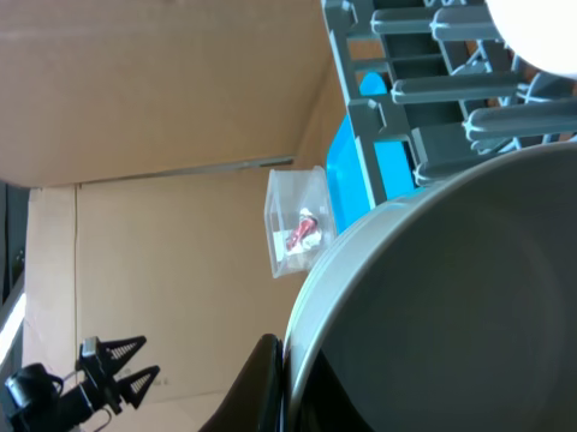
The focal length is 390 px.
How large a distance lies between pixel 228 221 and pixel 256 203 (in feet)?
0.335

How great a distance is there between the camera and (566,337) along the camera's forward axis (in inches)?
5.08

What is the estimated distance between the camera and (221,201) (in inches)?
46.17

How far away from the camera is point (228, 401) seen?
0.063m

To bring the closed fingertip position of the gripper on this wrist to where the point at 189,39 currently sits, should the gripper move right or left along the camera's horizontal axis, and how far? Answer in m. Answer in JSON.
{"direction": "left", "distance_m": 0.144}

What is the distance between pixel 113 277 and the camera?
1.075 m

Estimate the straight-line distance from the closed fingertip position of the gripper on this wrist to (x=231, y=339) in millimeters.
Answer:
1063

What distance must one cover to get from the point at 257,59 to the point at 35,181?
738 mm

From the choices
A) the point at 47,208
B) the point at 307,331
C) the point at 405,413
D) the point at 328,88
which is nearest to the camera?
the point at 307,331

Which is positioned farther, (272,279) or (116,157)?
(272,279)

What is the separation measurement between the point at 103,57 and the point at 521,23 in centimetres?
59.0

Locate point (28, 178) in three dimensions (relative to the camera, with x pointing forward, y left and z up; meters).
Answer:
(0.978, 0.659, 0.096)

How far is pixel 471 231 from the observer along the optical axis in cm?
11.9

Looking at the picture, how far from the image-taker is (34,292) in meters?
1.039

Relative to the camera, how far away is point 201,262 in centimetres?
112.4

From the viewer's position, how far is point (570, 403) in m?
0.130

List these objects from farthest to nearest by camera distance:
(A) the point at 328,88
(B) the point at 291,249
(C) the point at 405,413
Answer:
(B) the point at 291,249 → (A) the point at 328,88 → (C) the point at 405,413

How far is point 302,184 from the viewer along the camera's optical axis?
2.717ft

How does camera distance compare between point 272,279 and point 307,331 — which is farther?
point 272,279

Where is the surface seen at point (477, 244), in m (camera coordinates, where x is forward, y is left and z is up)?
(0.122, -0.059, -0.009)

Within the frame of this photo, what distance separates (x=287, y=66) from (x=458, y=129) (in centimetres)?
45.8

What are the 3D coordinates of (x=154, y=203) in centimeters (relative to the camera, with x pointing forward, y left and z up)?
(113.2, 39.0, 3.7)

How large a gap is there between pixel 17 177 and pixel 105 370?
0.598 metres

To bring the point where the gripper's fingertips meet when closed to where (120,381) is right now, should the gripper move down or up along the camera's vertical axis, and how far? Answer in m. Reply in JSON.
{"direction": "down", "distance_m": 0.259}

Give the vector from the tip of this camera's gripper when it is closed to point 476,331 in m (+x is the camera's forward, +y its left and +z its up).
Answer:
(0.036, -0.064, -0.005)

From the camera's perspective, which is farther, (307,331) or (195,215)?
(195,215)

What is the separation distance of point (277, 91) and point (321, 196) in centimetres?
22.6
